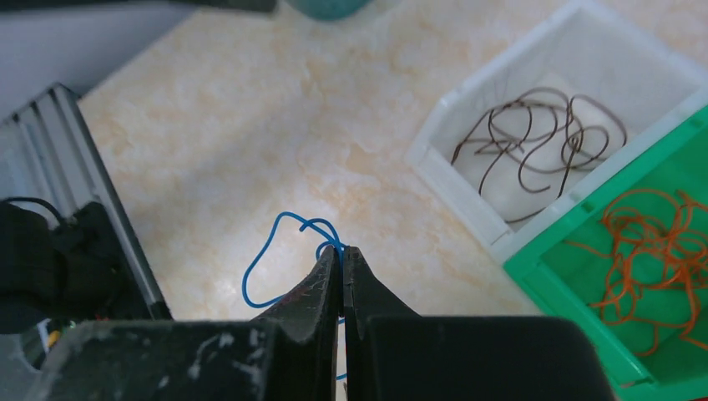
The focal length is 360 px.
The estimated depth of the spot at column 75, row 58 from the camera is 48.4 cm.
The estimated depth of the spot at column 17, row 317 from the camera is 27.0 cm.
The estimated depth of the spot at column 362, row 128 from the camera is 37.2 cm.
The estimated depth of the spot at column 495, row 209 from the camera is 31.5 cm.
The estimated depth of the spot at column 286, row 164 from the camera is 37.9 cm.
The estimated depth of the spot at column 178, row 47 from the camera is 46.7 cm.
